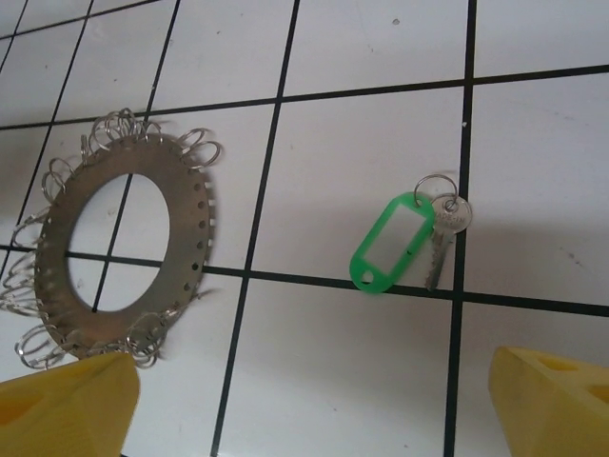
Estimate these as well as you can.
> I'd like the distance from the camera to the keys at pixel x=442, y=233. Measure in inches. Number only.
6.3
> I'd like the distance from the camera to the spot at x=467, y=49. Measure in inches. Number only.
7.1
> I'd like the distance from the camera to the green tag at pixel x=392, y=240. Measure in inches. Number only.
6.6
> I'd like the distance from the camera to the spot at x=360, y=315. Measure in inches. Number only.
6.5
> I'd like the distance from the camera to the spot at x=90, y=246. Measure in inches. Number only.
9.4
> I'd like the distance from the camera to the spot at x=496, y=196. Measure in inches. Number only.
6.2
